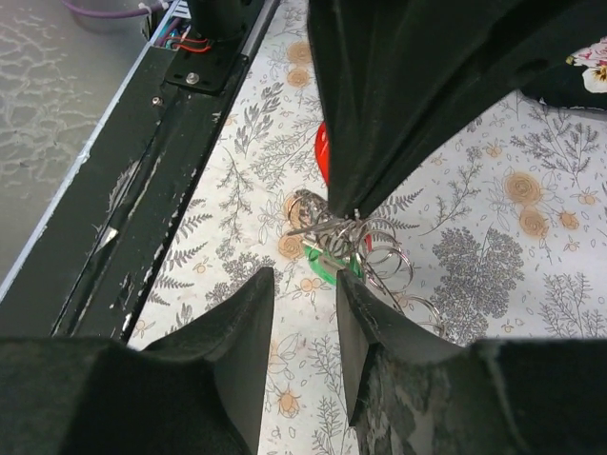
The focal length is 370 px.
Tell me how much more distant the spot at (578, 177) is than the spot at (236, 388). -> Approx. 32.5 centimetres.
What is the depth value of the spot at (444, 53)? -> Approx. 8.5 centimetres.
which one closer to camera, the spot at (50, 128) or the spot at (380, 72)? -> The spot at (380, 72).
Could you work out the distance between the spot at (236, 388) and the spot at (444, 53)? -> Approx. 8.8 centimetres.
